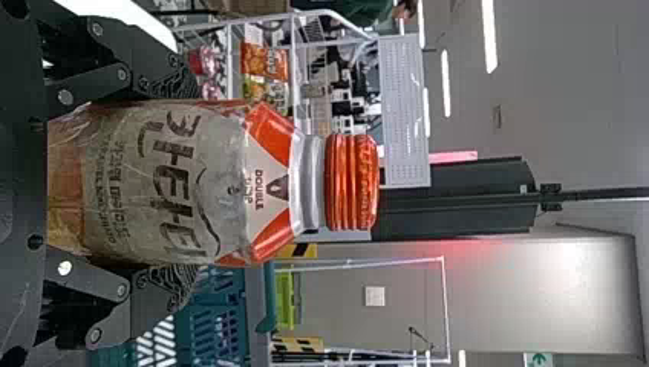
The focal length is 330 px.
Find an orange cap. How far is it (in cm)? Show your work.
Position in the image: (349, 150)
Endpoints: (352, 136), (352, 228)
Span in the image = 228 − 136 = 92 px
True span ≈ 3.6 cm
Distance = focal length × true span / span in the image = 330 × 3.6 / 92 = 12.9 cm
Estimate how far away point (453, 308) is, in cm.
209.3
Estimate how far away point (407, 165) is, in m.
1.457
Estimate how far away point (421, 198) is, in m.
1.418
